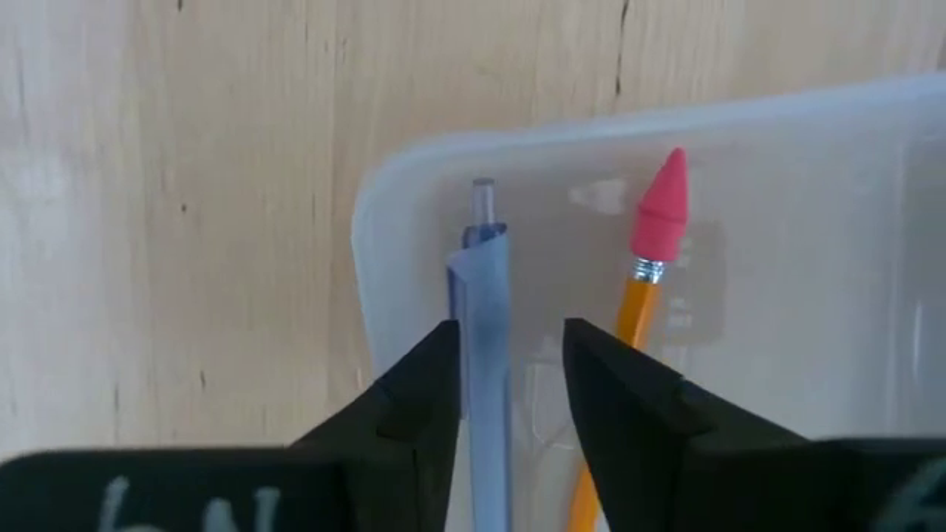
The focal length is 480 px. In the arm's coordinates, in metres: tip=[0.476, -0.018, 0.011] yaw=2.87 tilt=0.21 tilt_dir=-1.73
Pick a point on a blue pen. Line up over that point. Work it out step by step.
Blue pen: pixel (484, 319)
Spot straight below the gripper: (511, 330)
Gap right in the picture: about -0.007 m
Gap up in the picture: about 0.004 m
Picture right, in the arm's axes = (cos(yaw), sin(yaw)) = (cos(2.87), sin(2.87)) = (-0.963, 0.268)
Picture up, in the arm's axes = (-sin(yaw), cos(yaw)) = (-0.268, -0.963)
Move = gap right * picture right + gap up * picture up = -0.007 * (-0.963, 0.268) + 0.004 * (-0.268, -0.963) = (0.006, -0.006) m
New position = tip + move = (0.476, -0.018) + (0.006, -0.006) = (0.482, -0.024) m
Length of the move = sqrt(0.006^2 + (-0.006)^2) = 0.008 m
Lined up before the move (within 0.02 m)? 0.008 < 0.02, so yes
